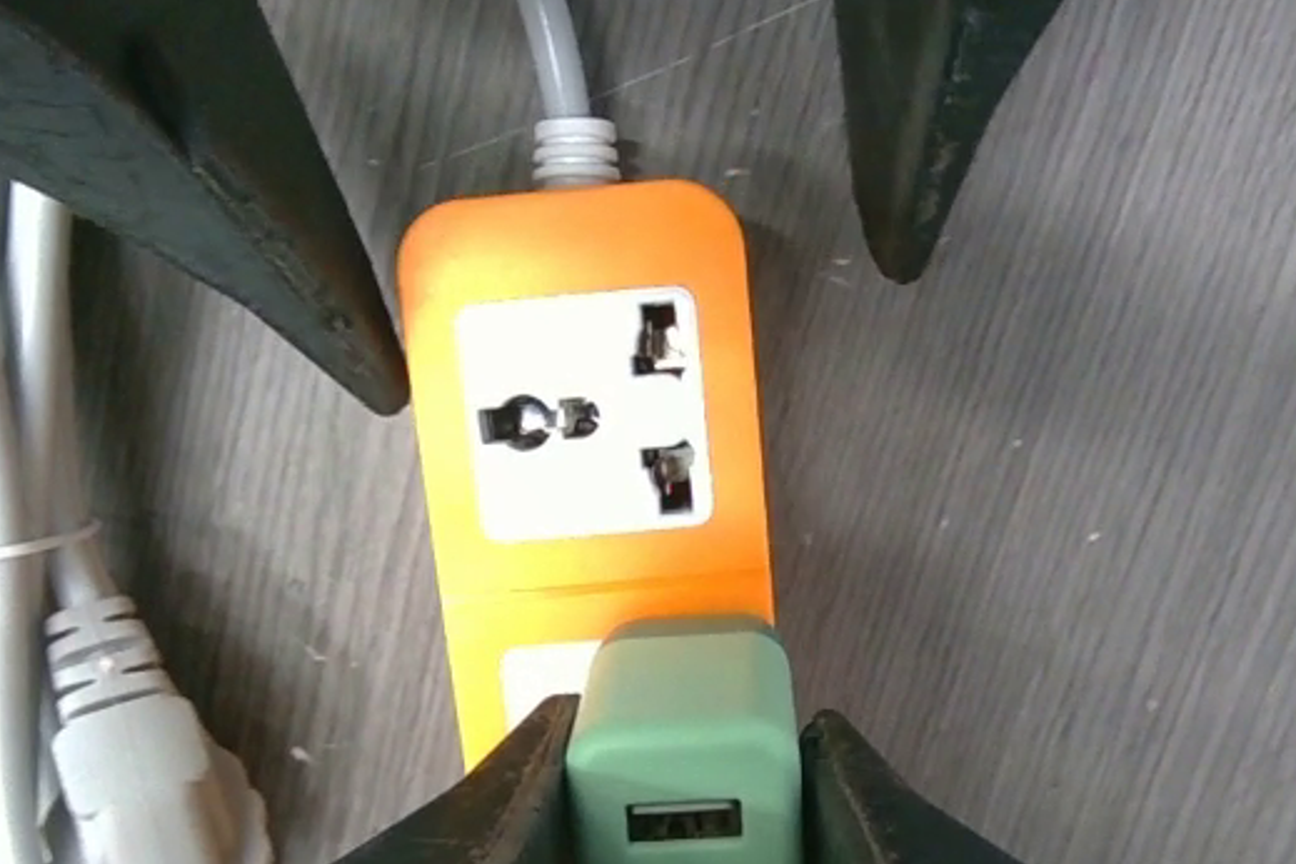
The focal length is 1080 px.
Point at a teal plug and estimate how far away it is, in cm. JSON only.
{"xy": [682, 740], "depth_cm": 11.4}
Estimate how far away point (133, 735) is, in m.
0.160
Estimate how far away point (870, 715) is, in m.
0.193
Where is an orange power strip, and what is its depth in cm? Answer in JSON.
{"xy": [573, 285], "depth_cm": 14.5}
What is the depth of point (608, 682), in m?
0.127
